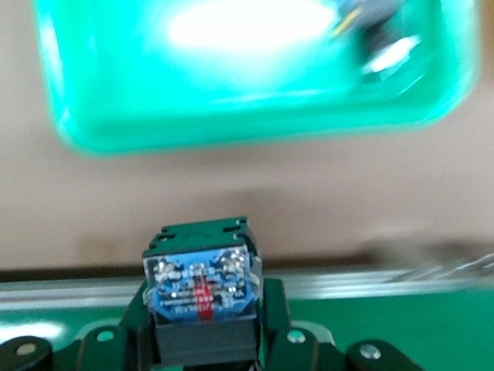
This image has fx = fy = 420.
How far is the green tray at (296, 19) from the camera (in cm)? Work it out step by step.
Actual span ≈ 27.3 cm
Opposite edges: (37, 19), (477, 19)
Apparent span = 477 - 37 = 440 px
Distance = focal length · actual span / apparent span = 420 · 27.3 / 440 = 26.1 cm
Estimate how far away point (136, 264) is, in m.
0.299
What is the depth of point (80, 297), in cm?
24.0
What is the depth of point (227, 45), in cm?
27.4
